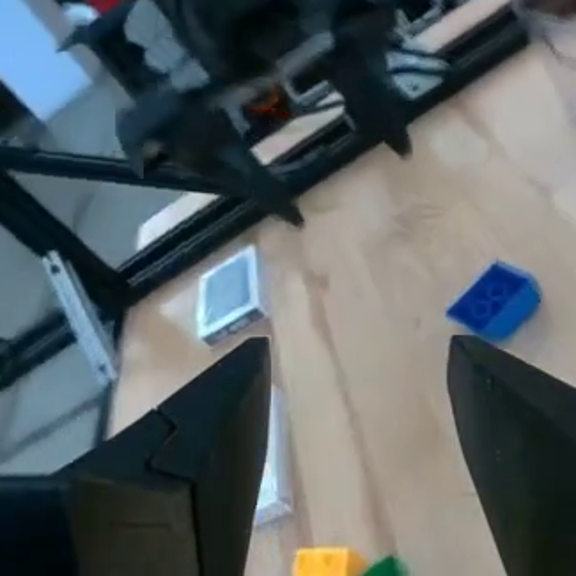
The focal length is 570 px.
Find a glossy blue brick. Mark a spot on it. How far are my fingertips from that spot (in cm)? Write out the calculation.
Where the fingertips would meet: at (356, 357), depth ≈ 10.9 cm
Glossy blue brick: at (498, 303), depth ≈ 34.5 cm
Forward = object depth - fingertip depth = 34.5 - 10.9 = 23.6 cm
Right of the fingertips ≈ 10.9 cm
Down from the fingertips ≈ 0.8 cm
Straight-line distance = sqrt(forward^2 + right^2 + down^2) = sqrt(23.6^2 + 10.9^2 + 0.8^2) = 26.0 cm
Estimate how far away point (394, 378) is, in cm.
37.6
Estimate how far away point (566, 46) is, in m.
0.390
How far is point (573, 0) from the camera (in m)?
0.555
